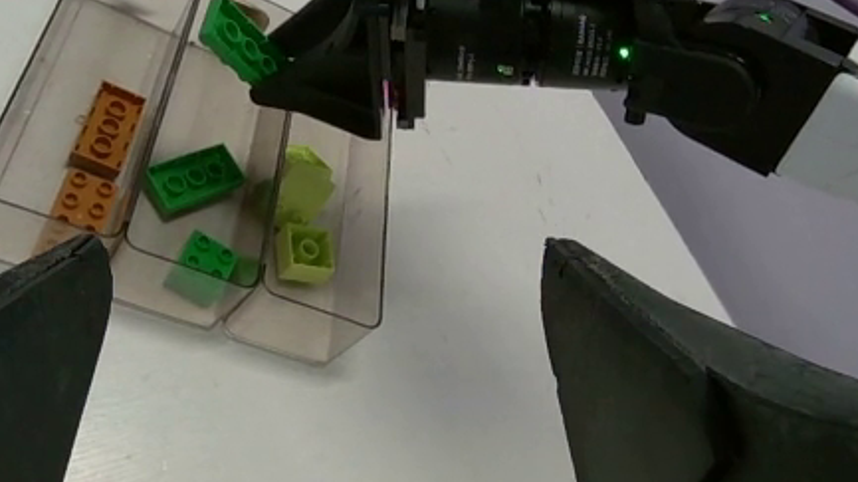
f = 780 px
From the end effector fingertips to the orange-brown lego at column 102, row 145 it is 37.1 cm.
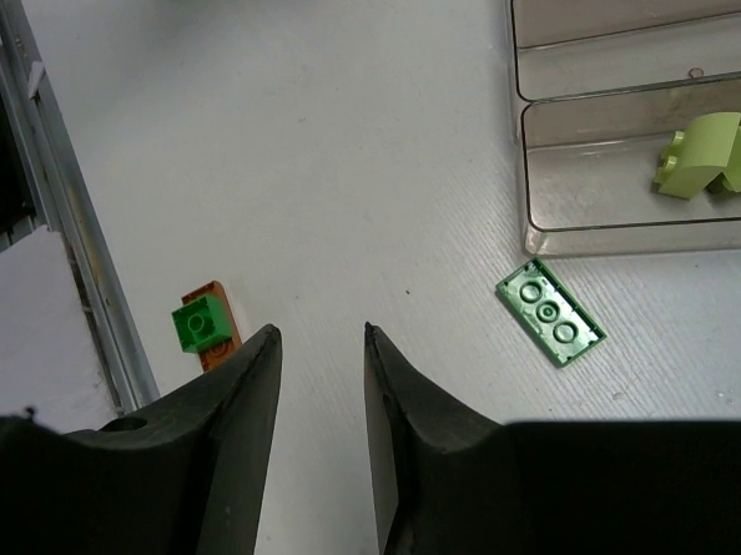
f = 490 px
From the end effector fingertips to the bright green lego at column 201, row 322 it is 22.9 cm.
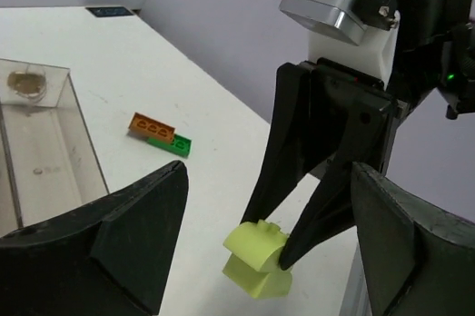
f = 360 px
From the end effector fingertips to the pale yellow-green lego at column 255, row 244 it is 9.2 cm.
